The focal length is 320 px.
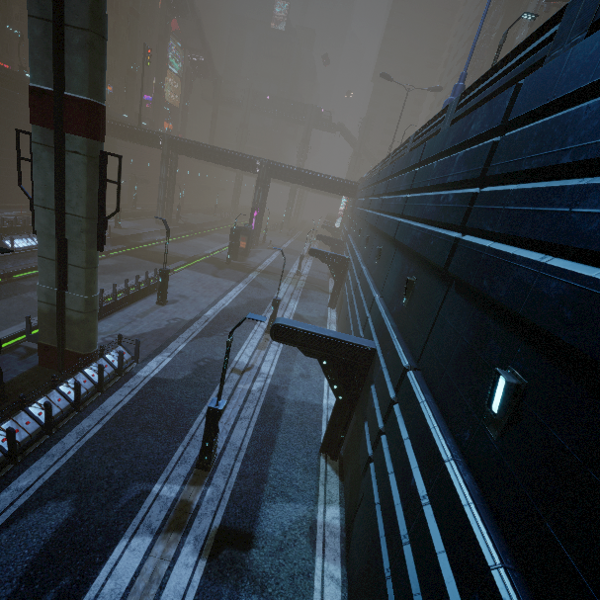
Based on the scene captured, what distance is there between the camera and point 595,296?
3031 mm

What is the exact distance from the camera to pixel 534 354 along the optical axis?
3894 millimetres

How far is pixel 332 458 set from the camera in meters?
12.0

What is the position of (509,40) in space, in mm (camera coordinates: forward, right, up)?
(41122, 27026, 33492)

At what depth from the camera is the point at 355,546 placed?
8.31 meters

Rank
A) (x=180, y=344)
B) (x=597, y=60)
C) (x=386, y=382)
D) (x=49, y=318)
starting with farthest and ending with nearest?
(x=180, y=344)
(x=49, y=318)
(x=386, y=382)
(x=597, y=60)

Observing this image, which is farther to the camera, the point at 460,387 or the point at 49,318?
the point at 49,318

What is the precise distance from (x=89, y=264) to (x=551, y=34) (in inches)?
554

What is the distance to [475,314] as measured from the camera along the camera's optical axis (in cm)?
546

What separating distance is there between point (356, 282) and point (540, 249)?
15.5 metres

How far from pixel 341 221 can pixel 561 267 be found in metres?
56.0

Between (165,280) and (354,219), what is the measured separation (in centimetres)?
2340

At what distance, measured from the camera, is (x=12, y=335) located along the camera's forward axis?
49.8ft

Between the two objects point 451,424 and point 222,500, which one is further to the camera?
point 222,500

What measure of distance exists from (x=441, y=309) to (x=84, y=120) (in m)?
11.8

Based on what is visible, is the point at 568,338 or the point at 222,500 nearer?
the point at 568,338

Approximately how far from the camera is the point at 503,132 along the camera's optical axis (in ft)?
20.0

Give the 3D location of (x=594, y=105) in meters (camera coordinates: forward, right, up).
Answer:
(3.71, 3.44, 2.27)

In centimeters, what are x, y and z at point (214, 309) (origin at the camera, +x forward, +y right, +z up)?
(2266, -608, -72)

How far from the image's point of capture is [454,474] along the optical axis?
456 centimetres

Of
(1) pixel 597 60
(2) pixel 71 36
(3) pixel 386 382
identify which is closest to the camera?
(1) pixel 597 60

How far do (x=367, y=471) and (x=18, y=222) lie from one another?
38945mm

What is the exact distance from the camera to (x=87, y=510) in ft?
27.6
